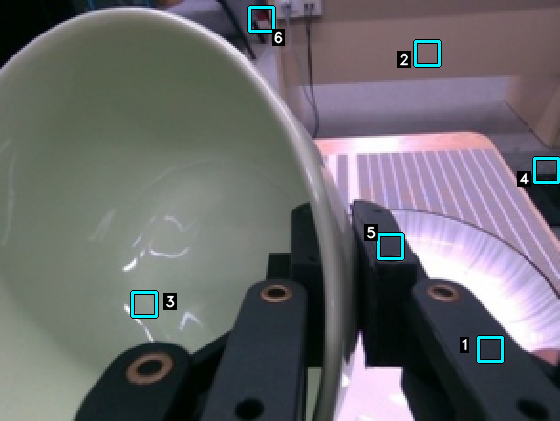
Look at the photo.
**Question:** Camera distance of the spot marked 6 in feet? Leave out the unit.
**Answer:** 11.6

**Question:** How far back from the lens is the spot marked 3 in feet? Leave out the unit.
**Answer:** 0.5

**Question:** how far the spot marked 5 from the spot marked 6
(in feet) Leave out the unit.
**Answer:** 12.8

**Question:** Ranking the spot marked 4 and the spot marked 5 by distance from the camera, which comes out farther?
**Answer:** spot marked 4

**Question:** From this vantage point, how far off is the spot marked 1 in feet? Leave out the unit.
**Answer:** 0.2

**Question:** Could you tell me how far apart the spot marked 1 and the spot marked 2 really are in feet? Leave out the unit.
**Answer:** 5.3

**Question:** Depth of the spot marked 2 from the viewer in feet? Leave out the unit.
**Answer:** 4.7

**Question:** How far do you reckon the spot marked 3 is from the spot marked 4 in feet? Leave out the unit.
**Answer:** 5.6

